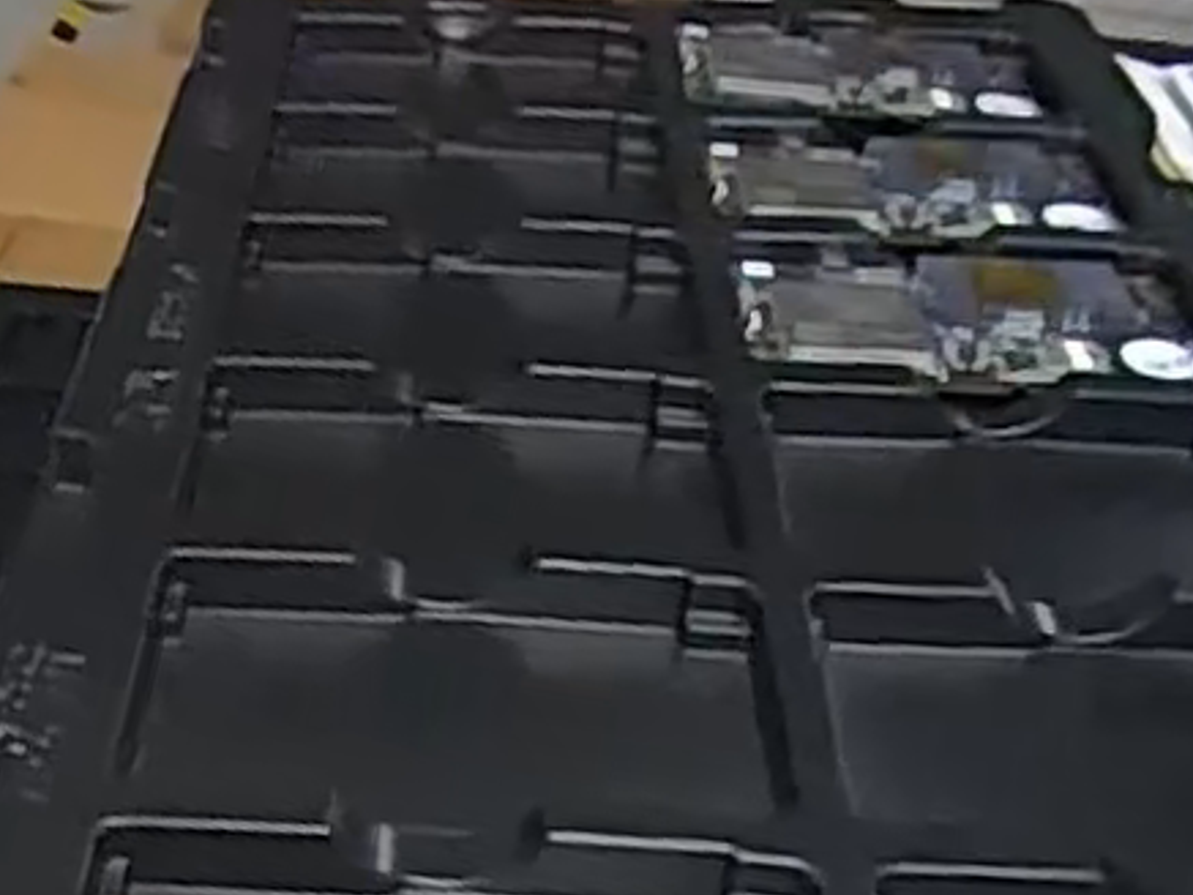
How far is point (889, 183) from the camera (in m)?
0.570
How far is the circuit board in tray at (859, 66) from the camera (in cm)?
64.2
